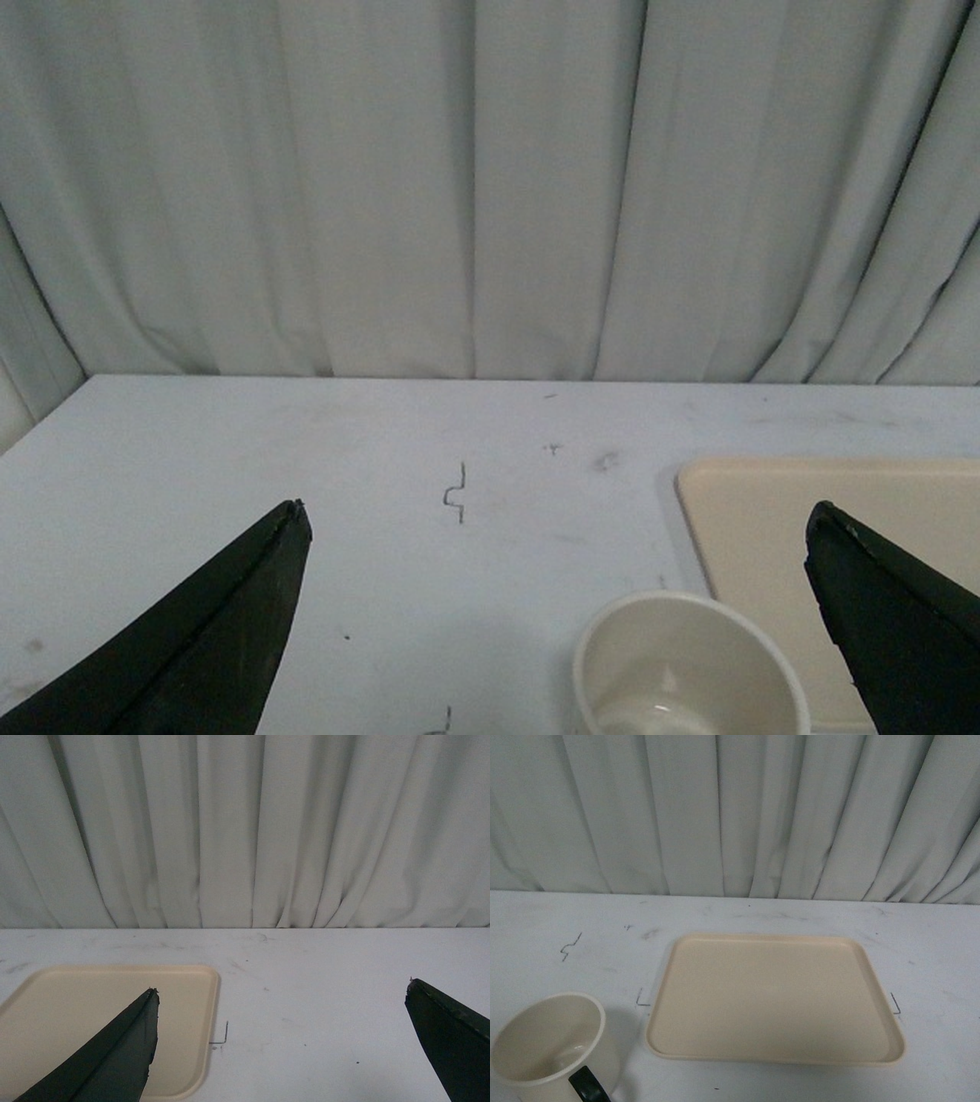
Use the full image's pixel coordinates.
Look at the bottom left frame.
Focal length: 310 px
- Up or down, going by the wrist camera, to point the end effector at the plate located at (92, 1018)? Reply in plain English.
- Pointing the TCP at the plate located at (92, 1018) means moving it in the image down.
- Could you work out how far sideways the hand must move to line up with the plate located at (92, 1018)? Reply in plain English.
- The side-to-side move that centers the gripper on the plate located at (92, 1018) is 22.4 centimetres left.
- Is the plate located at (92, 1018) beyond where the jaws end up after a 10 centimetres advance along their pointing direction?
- yep
